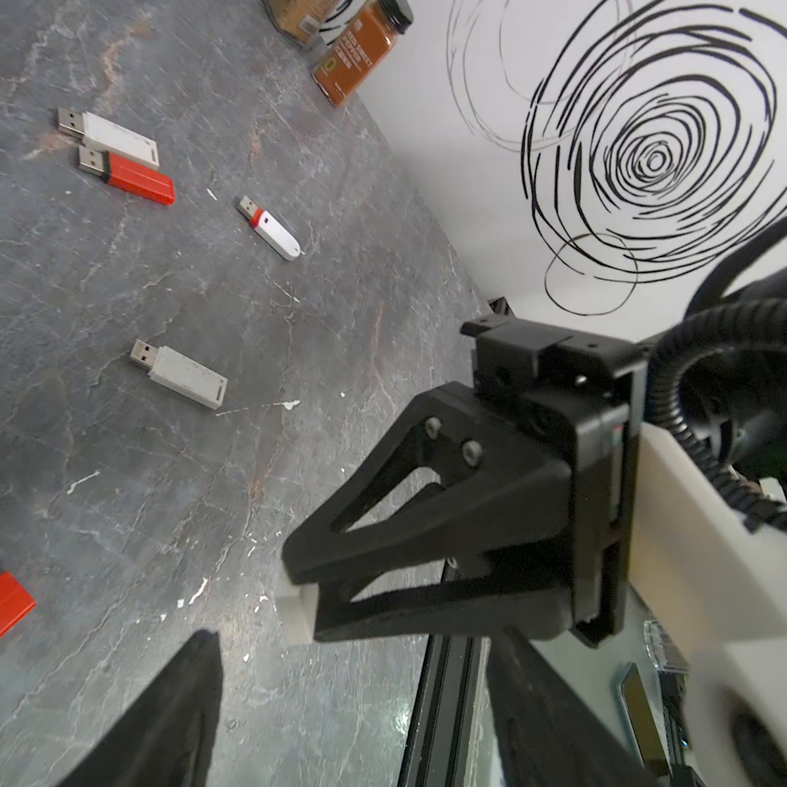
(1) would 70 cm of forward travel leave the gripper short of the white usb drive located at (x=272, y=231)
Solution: No.
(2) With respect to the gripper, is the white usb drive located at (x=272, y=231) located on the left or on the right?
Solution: Left.
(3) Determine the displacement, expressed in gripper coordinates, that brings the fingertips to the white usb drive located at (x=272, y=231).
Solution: Left: 6.1 cm, up: 4.2 cm and forward: 29.1 cm.
